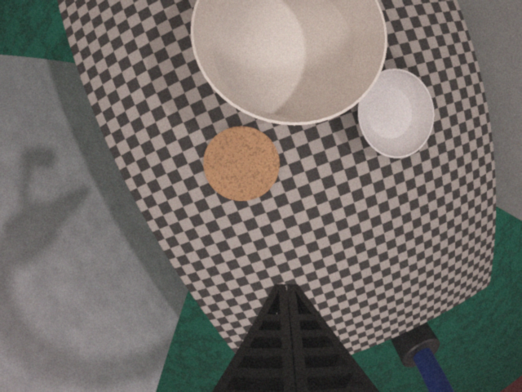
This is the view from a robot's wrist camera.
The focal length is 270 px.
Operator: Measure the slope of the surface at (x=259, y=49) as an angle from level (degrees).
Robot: 0 deg
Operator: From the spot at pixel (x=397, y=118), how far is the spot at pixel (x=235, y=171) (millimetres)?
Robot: 203 mm
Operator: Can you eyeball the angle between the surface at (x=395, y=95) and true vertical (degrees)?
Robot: 90 deg
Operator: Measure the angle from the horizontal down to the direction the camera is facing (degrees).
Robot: 71 deg
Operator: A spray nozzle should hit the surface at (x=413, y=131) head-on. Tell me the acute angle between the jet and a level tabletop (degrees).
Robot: 48 deg
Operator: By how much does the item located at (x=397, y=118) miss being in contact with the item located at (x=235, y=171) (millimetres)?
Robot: 96 mm
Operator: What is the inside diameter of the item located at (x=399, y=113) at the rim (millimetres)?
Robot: 97 mm
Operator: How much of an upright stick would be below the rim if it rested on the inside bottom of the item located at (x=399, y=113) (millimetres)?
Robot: 21 mm
